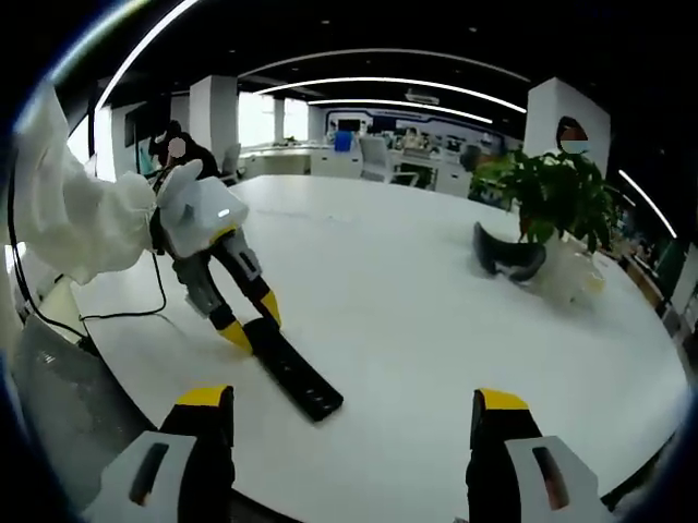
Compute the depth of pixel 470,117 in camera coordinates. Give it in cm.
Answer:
That's 391 cm.
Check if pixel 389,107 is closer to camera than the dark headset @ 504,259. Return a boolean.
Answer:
False
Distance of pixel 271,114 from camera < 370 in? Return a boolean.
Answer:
True
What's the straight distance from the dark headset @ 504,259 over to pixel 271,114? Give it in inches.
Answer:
Looks like 224 in.
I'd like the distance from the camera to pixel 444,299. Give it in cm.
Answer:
It's 34 cm away.
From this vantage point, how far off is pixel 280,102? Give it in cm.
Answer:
Approximately 416 cm.
